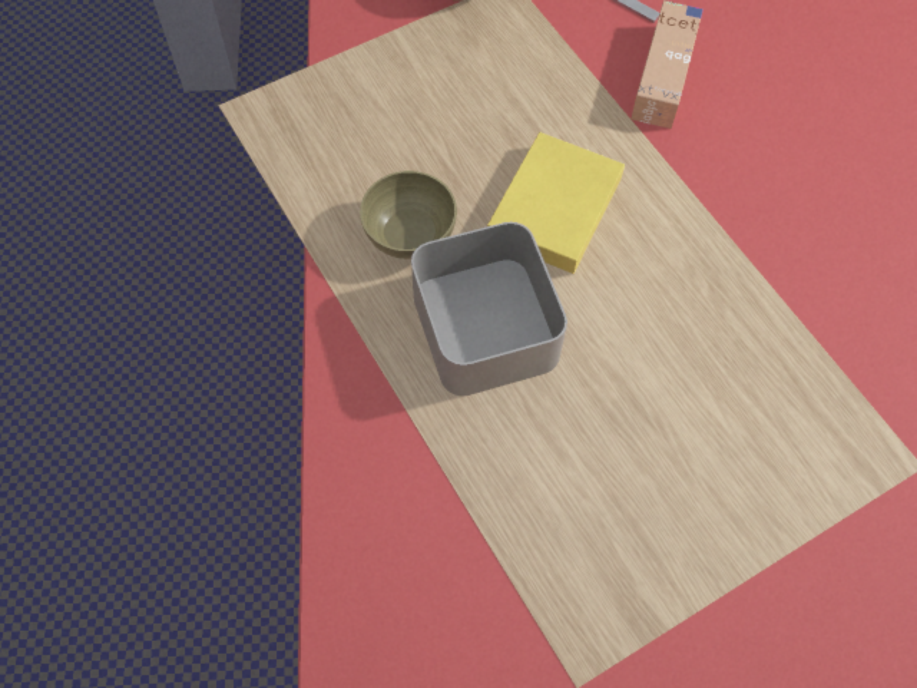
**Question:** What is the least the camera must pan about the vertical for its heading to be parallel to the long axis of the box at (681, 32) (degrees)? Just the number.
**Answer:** 16

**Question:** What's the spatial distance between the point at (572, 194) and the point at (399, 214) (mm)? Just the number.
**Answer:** 157

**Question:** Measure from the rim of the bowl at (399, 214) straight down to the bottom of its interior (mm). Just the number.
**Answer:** 33

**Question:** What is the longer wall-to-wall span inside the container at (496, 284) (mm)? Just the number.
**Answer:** 113

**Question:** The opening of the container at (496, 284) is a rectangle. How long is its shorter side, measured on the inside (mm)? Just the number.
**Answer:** 101

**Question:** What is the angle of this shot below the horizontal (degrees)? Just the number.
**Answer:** 63

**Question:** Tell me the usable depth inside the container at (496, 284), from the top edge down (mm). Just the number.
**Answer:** 58

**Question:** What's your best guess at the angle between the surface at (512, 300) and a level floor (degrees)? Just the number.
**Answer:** 0

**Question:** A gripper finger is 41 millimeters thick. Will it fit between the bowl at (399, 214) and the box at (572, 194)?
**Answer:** no

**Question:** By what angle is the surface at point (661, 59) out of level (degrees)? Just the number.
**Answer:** 0

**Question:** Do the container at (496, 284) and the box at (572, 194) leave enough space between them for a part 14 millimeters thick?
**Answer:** no

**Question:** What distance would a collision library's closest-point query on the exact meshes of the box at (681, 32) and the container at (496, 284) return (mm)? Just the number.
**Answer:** 196

